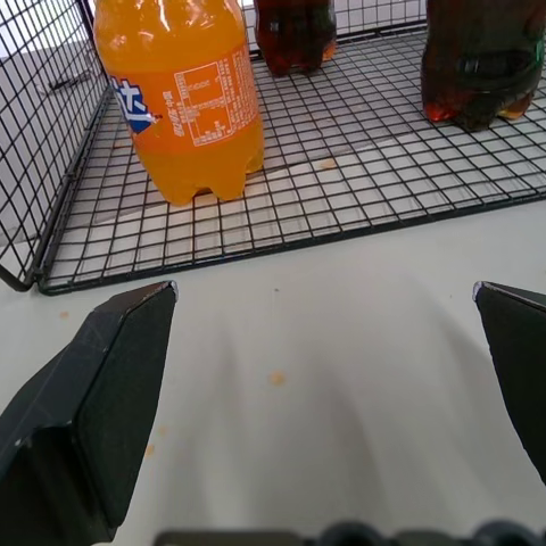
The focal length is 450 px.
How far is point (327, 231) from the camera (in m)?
0.20
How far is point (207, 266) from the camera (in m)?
0.20
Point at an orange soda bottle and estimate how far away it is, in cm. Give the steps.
Pixel: (184, 99)
Edge pixels: (123, 107), (254, 83)
Apparent size = sqrt((254 - 123)**2 + (107 - 83)**2) = 133 px
Physical size ~ 6.0 cm
Depth = focal length * physical size / apparent size = 450 * 6.0 / 133 = 20.3 cm
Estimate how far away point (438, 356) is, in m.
0.15
